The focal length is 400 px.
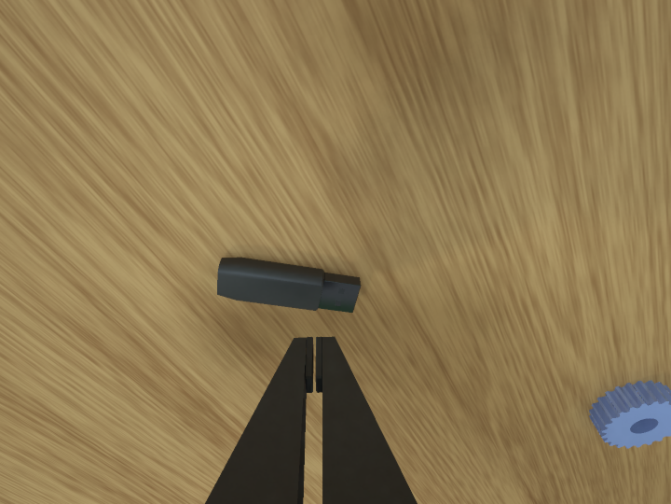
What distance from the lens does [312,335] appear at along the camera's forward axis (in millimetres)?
146

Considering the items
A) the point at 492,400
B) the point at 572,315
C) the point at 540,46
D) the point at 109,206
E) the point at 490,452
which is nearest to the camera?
the point at 540,46

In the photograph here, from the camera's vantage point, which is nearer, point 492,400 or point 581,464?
point 492,400

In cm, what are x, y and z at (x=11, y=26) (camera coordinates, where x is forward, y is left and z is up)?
(9.0, 7.3, 5.1)

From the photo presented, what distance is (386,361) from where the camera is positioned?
15.5 centimetres

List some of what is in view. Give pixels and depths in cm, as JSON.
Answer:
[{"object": "plug", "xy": [286, 285], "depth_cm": 12.2}, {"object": "gear", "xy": [631, 409], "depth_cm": 15.9}]

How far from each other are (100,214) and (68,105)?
31mm

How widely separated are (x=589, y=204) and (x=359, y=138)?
0.237 feet

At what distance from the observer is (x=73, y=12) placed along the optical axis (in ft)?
0.29

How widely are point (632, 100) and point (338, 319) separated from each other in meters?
0.11

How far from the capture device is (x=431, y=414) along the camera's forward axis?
175 mm

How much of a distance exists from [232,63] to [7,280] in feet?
0.34

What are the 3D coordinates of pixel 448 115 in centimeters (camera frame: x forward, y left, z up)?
(10.3, -2.9, 3.5)

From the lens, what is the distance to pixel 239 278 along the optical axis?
0.396 feet

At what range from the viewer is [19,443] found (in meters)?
0.18

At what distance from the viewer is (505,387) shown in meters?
0.17

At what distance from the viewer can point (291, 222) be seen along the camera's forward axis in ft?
0.39

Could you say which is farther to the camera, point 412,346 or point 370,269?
point 412,346
